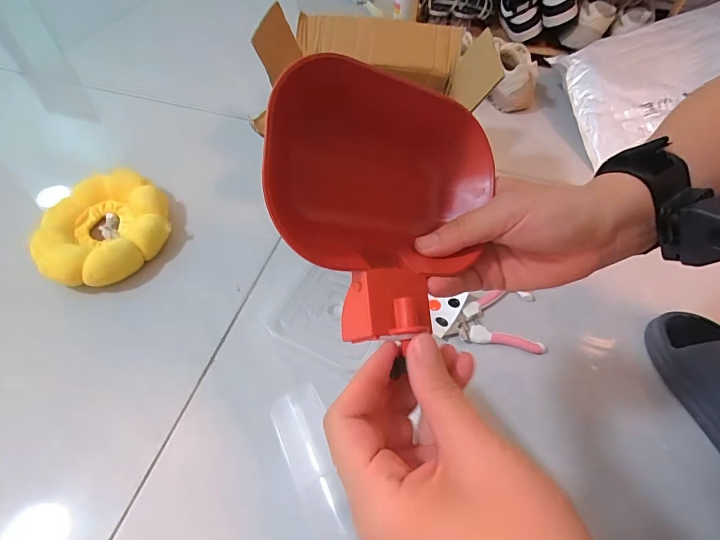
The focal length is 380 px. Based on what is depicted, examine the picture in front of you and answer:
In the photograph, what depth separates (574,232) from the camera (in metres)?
0.21

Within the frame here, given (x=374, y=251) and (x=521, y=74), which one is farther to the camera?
(x=521, y=74)

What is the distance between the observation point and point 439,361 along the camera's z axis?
6.77 inches

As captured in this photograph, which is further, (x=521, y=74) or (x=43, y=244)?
(x=521, y=74)

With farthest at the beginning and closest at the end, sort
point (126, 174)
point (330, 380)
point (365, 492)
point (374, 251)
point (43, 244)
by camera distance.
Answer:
point (126, 174) → point (43, 244) → point (330, 380) → point (374, 251) → point (365, 492)

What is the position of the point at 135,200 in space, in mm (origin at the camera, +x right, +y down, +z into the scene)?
(-366, -113, 622)

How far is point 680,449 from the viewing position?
455mm

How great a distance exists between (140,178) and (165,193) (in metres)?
0.05

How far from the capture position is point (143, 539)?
39.0 centimetres

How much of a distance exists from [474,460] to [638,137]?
85.7 cm

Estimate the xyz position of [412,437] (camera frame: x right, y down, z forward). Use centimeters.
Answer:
(2.5, 8.1, 18.4)

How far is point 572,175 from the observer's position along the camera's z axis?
0.73 meters

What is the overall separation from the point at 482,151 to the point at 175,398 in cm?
45.5

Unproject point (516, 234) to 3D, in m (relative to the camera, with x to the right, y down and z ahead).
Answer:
(0.089, -0.020, 0.219)

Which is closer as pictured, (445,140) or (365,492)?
(365,492)

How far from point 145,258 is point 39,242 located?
0.16 metres

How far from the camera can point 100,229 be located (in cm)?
60.8

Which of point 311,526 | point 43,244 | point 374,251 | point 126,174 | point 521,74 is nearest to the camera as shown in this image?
point 374,251

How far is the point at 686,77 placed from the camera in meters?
0.75

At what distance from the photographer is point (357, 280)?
0.19 m

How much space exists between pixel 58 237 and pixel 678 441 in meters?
0.88

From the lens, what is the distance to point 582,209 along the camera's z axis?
8.48 inches

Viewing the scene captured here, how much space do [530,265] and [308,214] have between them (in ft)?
0.46
